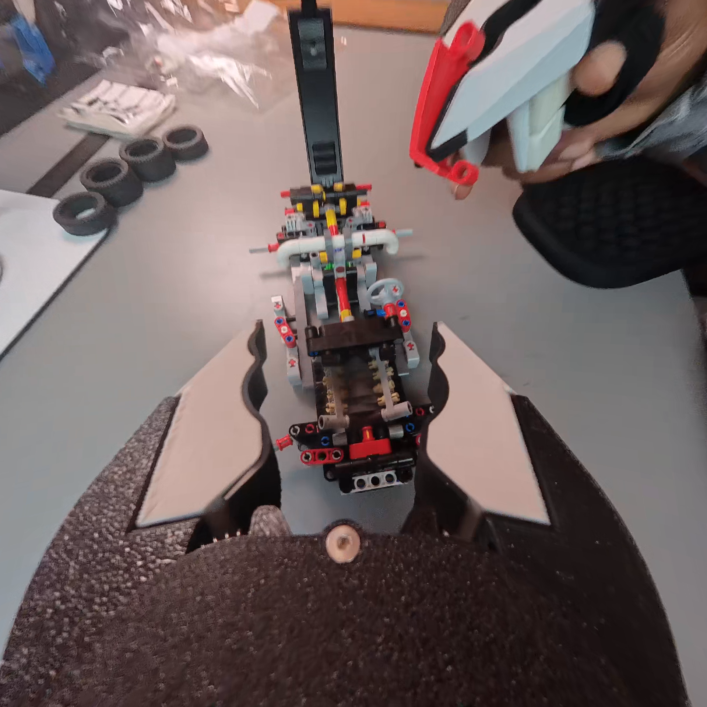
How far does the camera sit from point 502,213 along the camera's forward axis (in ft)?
0.931

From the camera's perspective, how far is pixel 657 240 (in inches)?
9.46

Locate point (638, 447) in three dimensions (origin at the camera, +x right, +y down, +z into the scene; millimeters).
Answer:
(182, 60, 189)

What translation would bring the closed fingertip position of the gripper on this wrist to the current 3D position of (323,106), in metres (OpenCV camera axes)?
(-0.019, -0.143, 0.036)

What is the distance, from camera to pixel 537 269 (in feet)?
0.834

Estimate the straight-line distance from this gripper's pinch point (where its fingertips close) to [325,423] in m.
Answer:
0.054

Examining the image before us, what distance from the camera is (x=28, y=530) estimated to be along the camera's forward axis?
16.6cm

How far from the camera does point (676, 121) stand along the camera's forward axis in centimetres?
17.8

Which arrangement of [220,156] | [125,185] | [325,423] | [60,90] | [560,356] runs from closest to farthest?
[325,423] → [560,356] → [125,185] → [220,156] → [60,90]

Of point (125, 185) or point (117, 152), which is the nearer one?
point (125, 185)

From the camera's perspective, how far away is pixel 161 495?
0.063 metres

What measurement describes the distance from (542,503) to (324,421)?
111 millimetres

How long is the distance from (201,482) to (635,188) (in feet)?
1.295

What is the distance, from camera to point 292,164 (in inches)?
12.40

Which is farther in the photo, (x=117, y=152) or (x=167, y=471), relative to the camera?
(x=117, y=152)

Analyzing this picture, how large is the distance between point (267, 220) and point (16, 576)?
28.9 centimetres

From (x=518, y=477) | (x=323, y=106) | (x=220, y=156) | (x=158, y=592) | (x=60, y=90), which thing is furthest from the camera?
(x=60, y=90)

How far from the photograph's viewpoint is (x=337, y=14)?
0.451m

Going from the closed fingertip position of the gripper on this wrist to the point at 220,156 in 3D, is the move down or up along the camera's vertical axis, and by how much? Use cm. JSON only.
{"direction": "up", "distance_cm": 19.8}

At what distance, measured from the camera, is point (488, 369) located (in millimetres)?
102

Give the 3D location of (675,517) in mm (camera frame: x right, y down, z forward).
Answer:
(187, 95, 172)

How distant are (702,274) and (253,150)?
0.442 meters

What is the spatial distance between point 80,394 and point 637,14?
1.132ft

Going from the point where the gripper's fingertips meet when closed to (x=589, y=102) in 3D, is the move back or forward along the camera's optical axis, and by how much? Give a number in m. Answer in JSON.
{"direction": "back", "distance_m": 0.021}

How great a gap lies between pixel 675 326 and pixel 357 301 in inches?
9.70

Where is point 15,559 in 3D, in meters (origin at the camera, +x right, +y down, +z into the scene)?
(-0.183, 0.111, 0.160)

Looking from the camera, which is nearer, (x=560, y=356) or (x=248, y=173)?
(x=560, y=356)
